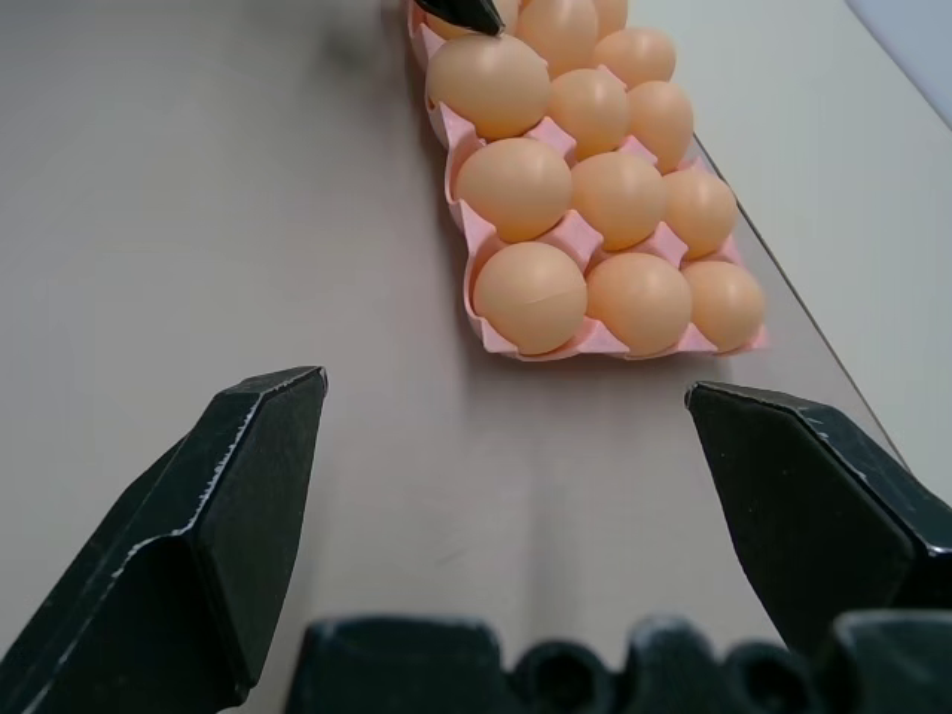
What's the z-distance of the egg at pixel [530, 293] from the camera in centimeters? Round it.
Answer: 19 centimetres
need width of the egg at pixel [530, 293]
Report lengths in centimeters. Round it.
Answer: 4 centimetres
